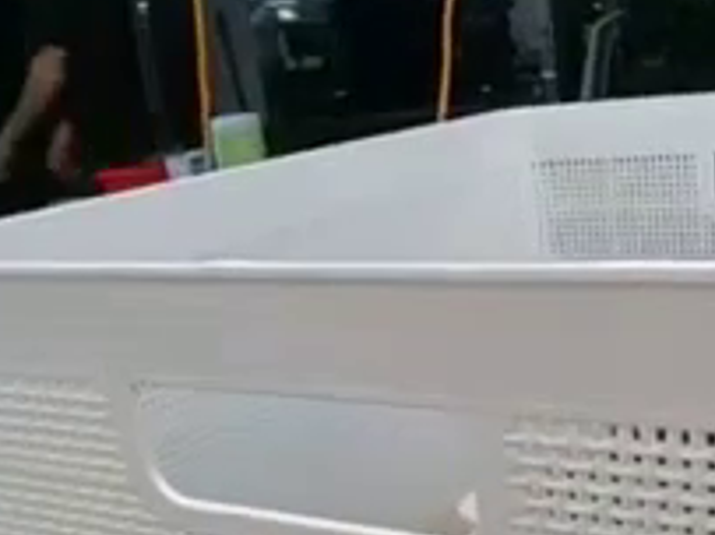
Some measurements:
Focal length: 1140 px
I wonder if the spot at pixel 308,121 is further away from the camera than the spot at pixel 33,219. Yes.
I wonder if the spot at pixel 287,195 is further away from the camera than the spot at pixel 427,318. Yes.
I wonder if the spot at pixel 656,346 is further away from the camera than the spot at pixel 695,121. No.
need distance the spot at pixel 427,318 to the spot at pixel 656,346
A rough figure will do. About 4cm.
Does the spot at pixel 406,103 fall at a range of less than 700cm from the camera? Yes.
The spot at pixel 308,121 is how far from the spot at pixel 695,121? A rough figure will do. About 345cm.
